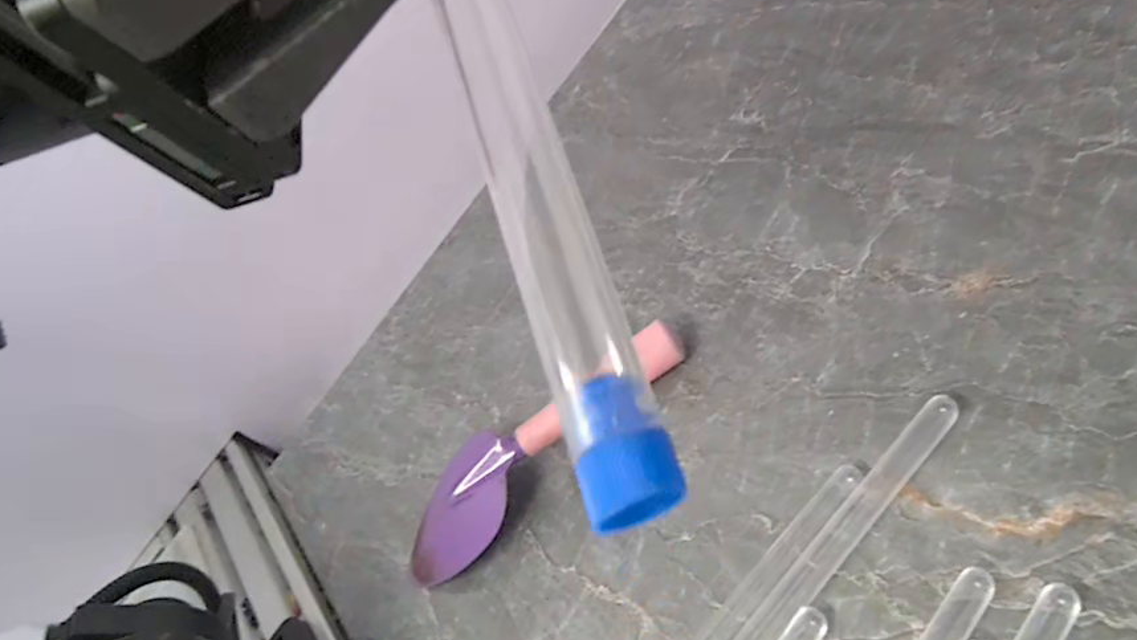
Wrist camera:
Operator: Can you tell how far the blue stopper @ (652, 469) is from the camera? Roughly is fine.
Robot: 12 cm
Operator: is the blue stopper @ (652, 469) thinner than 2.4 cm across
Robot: yes
